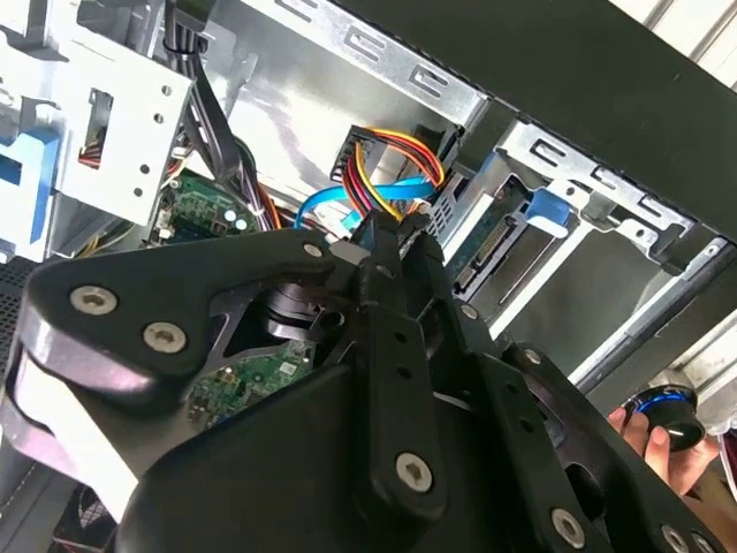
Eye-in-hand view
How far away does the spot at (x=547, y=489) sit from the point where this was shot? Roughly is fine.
approx. 3 inches
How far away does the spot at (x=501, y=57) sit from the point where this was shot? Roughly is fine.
approx. 5 inches
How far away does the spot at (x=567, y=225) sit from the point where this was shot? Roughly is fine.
approx. 7 inches
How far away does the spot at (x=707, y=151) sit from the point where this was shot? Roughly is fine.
approx. 6 inches
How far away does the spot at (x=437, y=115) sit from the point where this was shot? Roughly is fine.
approx. 11 inches
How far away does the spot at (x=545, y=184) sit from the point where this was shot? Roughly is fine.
approx. 7 inches
